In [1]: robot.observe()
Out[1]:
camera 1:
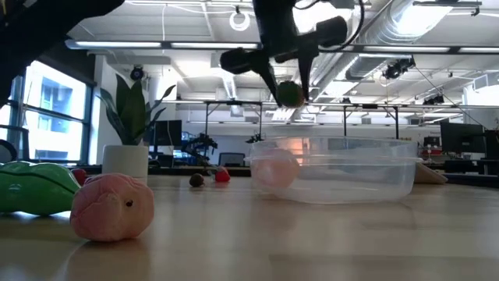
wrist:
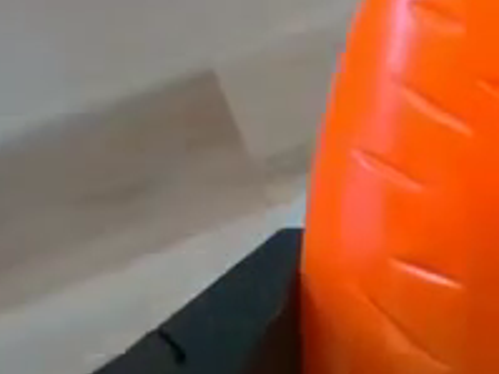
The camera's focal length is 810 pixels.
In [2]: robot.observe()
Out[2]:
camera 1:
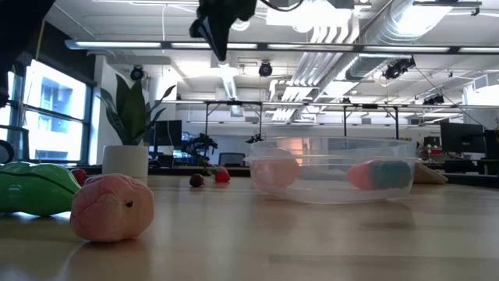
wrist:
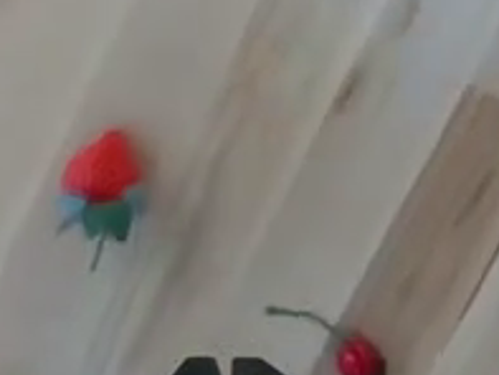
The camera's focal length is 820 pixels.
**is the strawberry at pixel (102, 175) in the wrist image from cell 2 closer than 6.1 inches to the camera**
no

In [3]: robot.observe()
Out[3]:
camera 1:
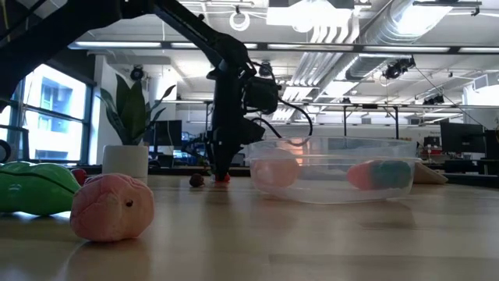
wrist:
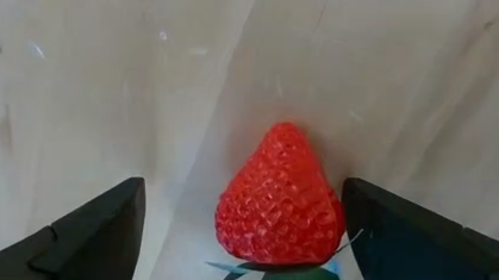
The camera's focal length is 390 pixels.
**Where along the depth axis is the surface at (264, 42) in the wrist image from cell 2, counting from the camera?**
That's 13.0 inches.

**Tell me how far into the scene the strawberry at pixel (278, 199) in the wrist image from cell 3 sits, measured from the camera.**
The strawberry at pixel (278, 199) in the wrist image from cell 3 sits about 3.4 inches away.

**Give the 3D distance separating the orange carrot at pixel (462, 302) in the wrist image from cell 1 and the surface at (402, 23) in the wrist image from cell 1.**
Roughly 1.1 inches.

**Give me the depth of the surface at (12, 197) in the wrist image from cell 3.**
Around 4.5 inches.

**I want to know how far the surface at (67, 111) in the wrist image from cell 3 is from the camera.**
The surface at (67, 111) in the wrist image from cell 3 sits about 4.0 inches away.

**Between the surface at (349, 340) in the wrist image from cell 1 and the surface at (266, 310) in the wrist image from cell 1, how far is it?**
The distance is about 0.4 inches.

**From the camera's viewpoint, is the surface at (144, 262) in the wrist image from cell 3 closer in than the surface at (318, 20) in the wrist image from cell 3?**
no

